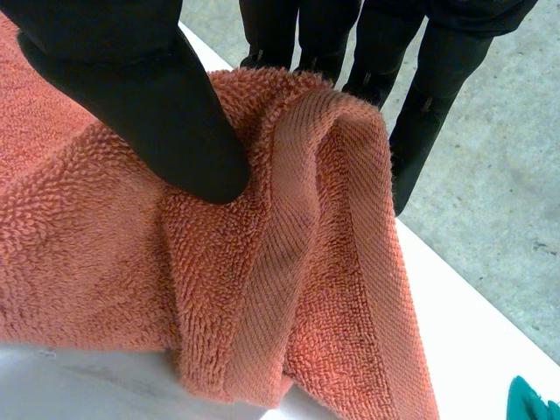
What's the camera's distance to the spot at x=457, y=244?
[A] 52.3 cm
[B] 102.3 cm
[A]
What's the camera's distance to the spot at x=479, y=310?
[A] 63.1 cm
[B] 44.6 cm
[B]
What's the camera's distance to the spot at x=550, y=111?
[A] 88.4 cm
[B] 44.9 cm
[B]
What's the camera's distance to the spot at x=138, y=407?
[A] 11.9 cm
[B] 47.6 cm
[C] 23.8 cm
[A]
What's the camera's distance to the spot at x=488, y=355?
[A] 24.1 cm
[B] 34.4 cm
[C] 16.9 cm
[D] 11.9 cm
[B]
What's the camera's distance to the spot at x=226, y=48?
[A] 68.0 cm
[B] 111.5 cm
[A]
